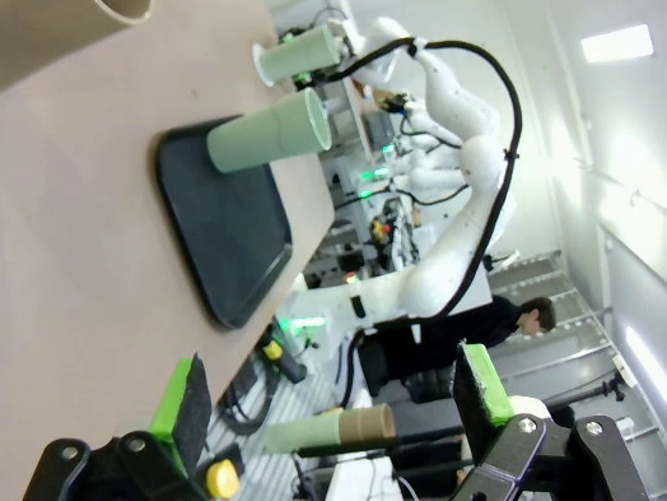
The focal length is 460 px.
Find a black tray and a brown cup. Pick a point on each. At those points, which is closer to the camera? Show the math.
Black tray: at (228, 217), depth ≈ 65.0 cm
Brown cup: at (369, 423), depth ≈ 79.4 cm
Compare the depths: 65.0 < 79.4
Answer: black tray
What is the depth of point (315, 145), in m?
0.593
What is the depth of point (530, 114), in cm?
460.2
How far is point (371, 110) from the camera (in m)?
2.465
